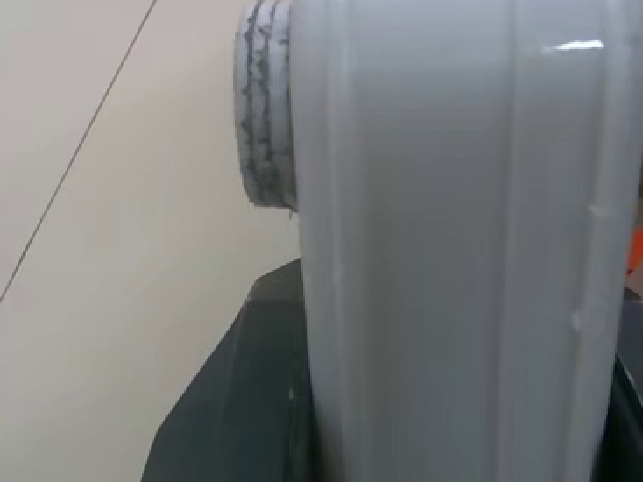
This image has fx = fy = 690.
The distance from the camera to the point at <242, 62> is 65 mm.
Looking through the camera, the point at <346, 477> is about 63 mm away.
Between the point at <430, 477> and the point at <70, 172>, the one closer to the camera is the point at <430, 477>.
The straight-line distance between the point at <454, 475> and the point at <430, 477> is 2 mm.
From where the picture was taken, the point at <454, 475> is about 61 mm away.
